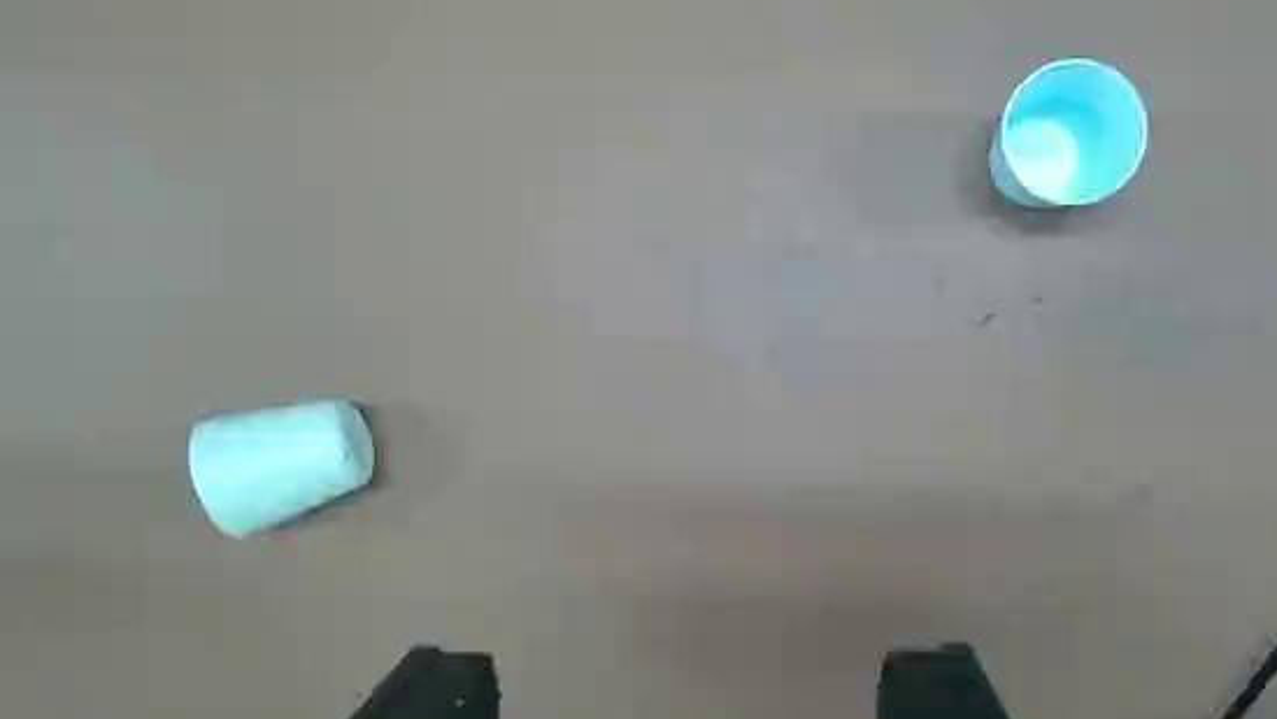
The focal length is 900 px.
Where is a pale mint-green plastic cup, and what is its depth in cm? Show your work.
Location: (275, 464)
Opposite edges: (265, 411), (299, 513)
Span in pixels = √((299 - 265)² + (513 - 411)²) = 108 px
True span ≈ 6.5 cm
Distance from the camera = focal length × true span / span in pixels = 900 × 6.5 / 108 = 54.2 cm
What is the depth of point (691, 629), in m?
0.581
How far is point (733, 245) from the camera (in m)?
0.569
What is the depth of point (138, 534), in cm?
59.9
